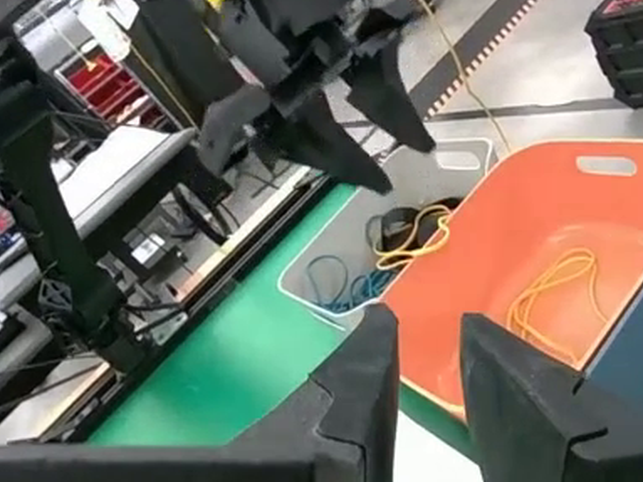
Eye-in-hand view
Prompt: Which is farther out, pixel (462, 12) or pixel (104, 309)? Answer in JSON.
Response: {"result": "pixel (462, 12)"}

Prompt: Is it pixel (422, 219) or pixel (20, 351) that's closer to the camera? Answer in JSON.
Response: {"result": "pixel (422, 219)"}

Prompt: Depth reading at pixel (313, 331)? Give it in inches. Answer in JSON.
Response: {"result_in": 21.9}

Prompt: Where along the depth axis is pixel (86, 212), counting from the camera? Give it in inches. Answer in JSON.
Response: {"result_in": 40.9}

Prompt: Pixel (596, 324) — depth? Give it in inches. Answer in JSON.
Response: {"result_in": 13.3}

